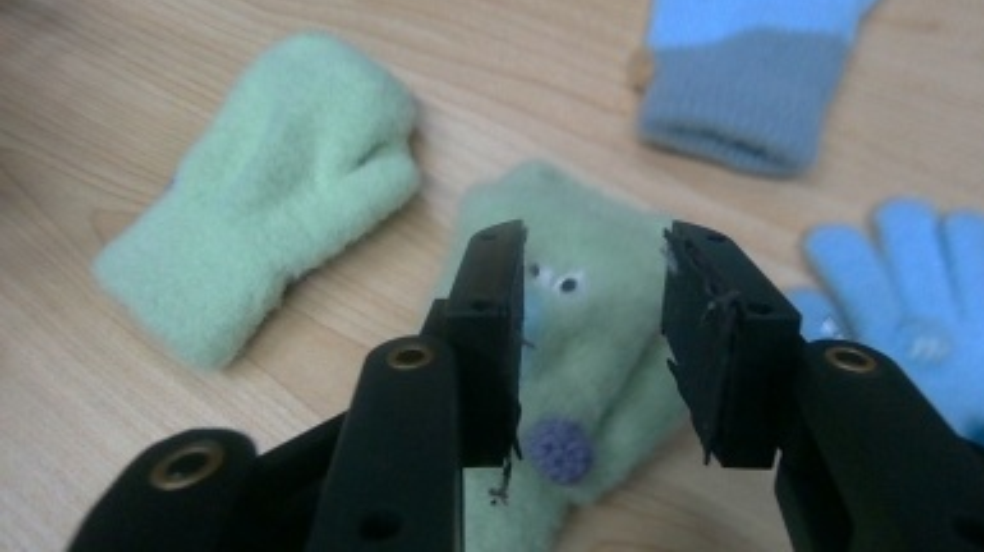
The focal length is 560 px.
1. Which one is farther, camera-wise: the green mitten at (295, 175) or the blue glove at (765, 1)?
the blue glove
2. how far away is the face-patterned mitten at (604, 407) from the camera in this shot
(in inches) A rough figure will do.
roughly 5 inches
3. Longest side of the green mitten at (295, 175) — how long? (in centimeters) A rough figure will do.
roughly 10 centimeters
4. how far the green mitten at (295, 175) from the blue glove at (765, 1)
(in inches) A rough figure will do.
roughly 7 inches
